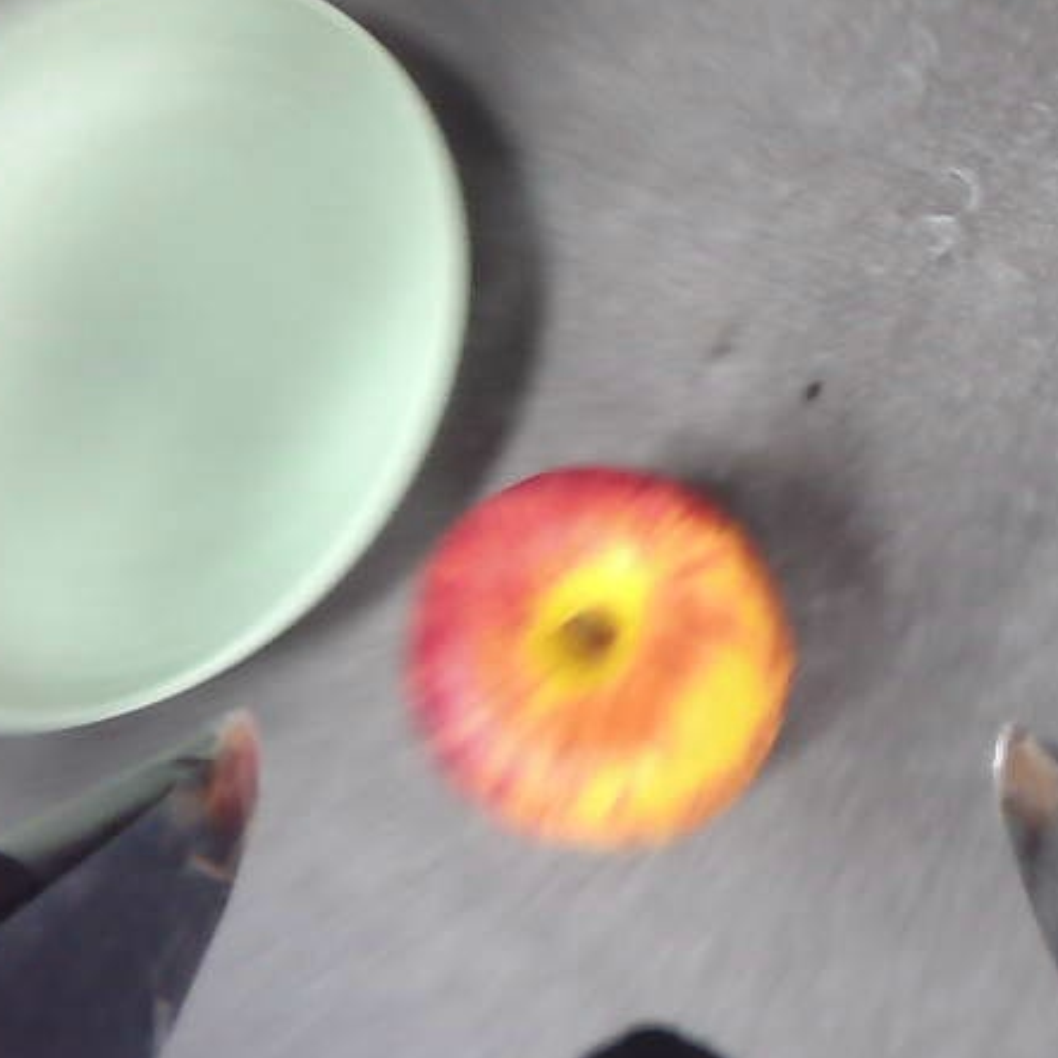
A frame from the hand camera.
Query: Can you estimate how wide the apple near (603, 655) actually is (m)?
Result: 0.067 m.
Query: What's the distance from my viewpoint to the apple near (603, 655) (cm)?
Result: 18.3 cm.
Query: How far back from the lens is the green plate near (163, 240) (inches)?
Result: 11.6 in.
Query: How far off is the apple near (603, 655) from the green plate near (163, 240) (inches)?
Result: 7.6 in.
